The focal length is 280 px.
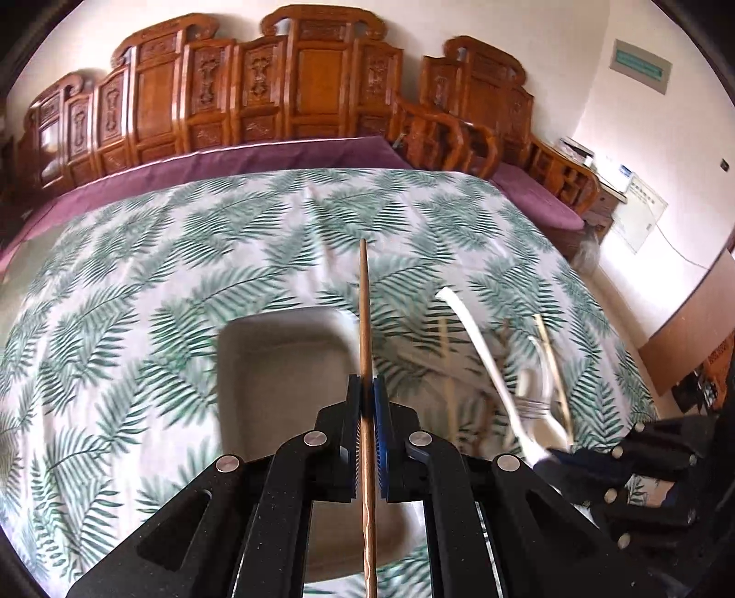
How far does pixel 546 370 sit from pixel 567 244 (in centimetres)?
105.0

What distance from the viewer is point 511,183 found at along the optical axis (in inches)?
37.20

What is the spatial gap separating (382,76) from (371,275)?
3.574 feet

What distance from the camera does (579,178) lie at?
0.94 meters

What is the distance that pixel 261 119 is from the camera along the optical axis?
0.88 metres

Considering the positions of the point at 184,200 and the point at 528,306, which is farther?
the point at 184,200

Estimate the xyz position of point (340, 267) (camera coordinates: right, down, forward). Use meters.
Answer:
(-0.034, -0.059, 0.355)

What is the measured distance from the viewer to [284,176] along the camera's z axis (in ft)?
1.64

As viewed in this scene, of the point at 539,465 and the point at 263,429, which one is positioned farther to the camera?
the point at 263,429

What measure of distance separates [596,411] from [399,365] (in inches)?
11.26

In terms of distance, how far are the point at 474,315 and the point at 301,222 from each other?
28.2cm

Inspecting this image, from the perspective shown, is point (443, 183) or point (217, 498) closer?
point (217, 498)

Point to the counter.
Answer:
(138,258)

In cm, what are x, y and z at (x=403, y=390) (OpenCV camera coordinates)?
(3.5, 7.4, 26.3)

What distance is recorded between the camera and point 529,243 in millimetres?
491

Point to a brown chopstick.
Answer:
[364,322]

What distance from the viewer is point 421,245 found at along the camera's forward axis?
0.41 m

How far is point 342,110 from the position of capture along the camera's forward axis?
948mm

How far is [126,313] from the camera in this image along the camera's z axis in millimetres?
257

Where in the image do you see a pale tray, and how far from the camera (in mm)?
[276, 350], 260 mm
